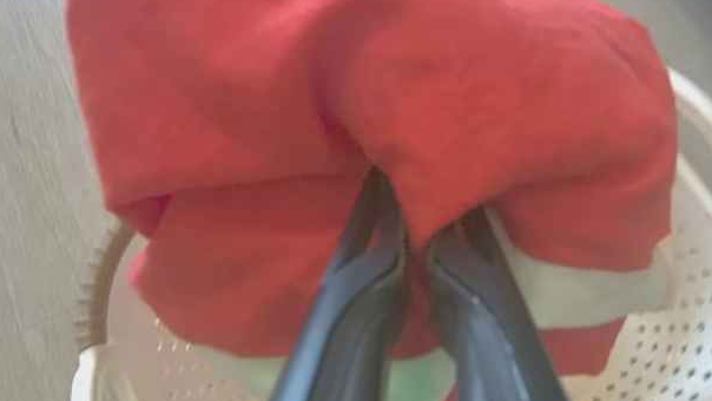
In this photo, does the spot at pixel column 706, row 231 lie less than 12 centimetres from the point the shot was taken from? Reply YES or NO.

NO

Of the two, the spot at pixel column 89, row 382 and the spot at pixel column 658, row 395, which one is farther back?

The spot at pixel column 658, row 395

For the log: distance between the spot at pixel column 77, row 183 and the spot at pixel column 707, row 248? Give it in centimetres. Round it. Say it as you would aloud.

Forty-two centimetres

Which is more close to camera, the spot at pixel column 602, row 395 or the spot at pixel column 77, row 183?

The spot at pixel column 602, row 395

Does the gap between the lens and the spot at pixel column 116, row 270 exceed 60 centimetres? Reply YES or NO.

NO

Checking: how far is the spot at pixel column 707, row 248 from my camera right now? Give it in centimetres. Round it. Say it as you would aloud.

Twenty-eight centimetres

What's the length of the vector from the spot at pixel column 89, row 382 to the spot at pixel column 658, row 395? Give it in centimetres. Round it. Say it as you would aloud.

Twenty-seven centimetres

